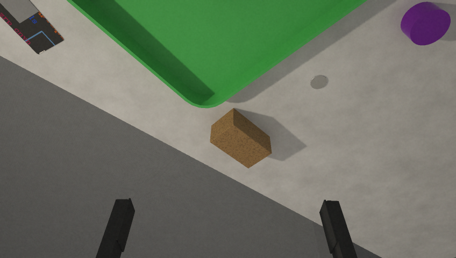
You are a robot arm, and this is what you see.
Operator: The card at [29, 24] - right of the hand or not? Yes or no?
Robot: no
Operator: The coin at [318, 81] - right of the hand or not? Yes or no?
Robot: yes
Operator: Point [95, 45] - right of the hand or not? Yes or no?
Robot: no
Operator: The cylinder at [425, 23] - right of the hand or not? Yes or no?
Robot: yes
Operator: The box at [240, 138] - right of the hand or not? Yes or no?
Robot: yes
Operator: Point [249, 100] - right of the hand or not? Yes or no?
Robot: yes
